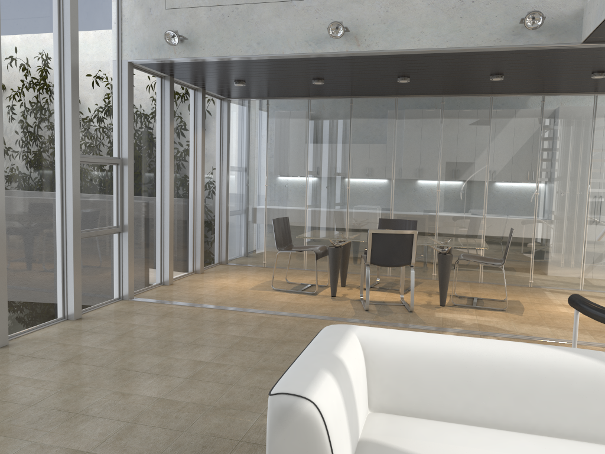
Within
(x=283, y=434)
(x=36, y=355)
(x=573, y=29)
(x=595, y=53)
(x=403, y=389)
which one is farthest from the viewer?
(x=595, y=53)

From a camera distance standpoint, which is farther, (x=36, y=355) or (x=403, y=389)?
(x=36, y=355)

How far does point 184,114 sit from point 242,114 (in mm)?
1317

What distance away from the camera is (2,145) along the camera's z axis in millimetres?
4215

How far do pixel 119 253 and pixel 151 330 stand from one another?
1.45m

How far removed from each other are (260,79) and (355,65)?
1.49m

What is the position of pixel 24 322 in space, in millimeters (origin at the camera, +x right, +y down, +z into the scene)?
(-2487, 854, 4688)

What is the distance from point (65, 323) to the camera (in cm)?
505

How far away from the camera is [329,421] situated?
183 cm

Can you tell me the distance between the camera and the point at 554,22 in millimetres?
4637

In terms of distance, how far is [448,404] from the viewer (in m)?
2.36

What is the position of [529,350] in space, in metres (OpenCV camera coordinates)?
(1.02, 0.56, 2.36)

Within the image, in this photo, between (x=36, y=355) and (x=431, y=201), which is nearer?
(x=36, y=355)

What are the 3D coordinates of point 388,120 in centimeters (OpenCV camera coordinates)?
(128, -159, 781)

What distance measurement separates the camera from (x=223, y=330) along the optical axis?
4943 millimetres

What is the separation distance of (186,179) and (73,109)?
8.41 ft

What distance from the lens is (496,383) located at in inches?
91.0

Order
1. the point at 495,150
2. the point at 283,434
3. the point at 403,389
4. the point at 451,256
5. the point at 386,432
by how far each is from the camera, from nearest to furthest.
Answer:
1. the point at 283,434
2. the point at 386,432
3. the point at 403,389
4. the point at 451,256
5. the point at 495,150

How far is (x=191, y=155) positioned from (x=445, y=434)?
240 inches

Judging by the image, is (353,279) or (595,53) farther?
(353,279)

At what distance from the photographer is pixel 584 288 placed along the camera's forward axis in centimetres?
729

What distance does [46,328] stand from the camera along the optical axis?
485cm

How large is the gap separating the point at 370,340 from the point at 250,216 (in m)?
6.13
